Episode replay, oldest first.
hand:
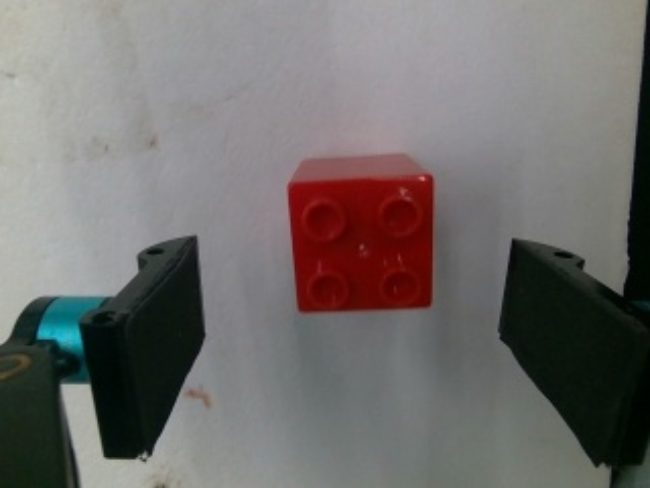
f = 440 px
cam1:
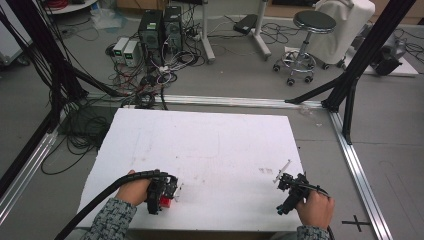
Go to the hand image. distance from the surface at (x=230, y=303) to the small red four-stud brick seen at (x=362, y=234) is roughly 7.2 cm
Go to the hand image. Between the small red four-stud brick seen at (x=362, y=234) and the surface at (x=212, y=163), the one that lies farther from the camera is the surface at (x=212, y=163).
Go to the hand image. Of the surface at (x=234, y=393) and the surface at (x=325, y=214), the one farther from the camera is the surface at (x=234, y=393).
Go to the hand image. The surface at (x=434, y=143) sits 13.2 cm from the camera.
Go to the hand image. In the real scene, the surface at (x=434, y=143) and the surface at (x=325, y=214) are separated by 5.6 cm, point to point.
